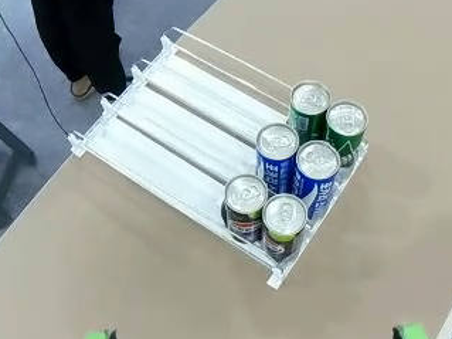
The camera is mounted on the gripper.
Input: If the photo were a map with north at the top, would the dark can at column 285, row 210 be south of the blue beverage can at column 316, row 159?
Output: yes
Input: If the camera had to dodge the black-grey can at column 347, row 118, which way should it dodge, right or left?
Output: left
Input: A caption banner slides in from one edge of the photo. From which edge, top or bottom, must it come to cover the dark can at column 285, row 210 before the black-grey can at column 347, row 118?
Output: bottom
